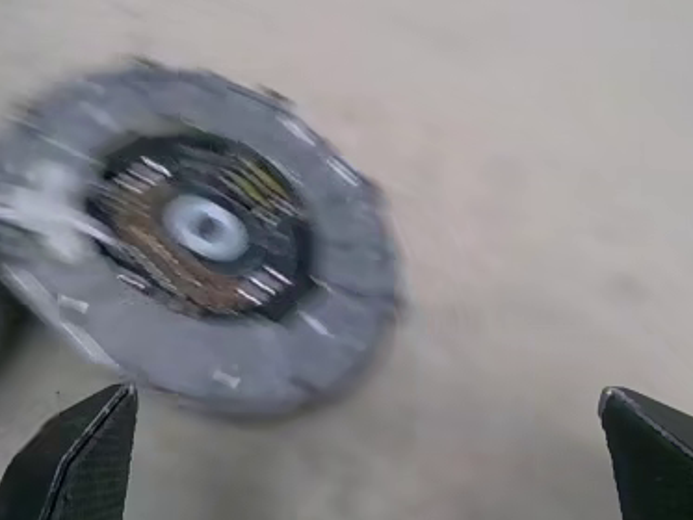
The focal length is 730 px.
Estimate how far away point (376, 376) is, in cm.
16.2
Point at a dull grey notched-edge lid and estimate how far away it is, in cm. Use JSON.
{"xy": [175, 221], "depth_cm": 16.1}
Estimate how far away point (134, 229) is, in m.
0.154
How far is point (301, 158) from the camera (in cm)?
18.1
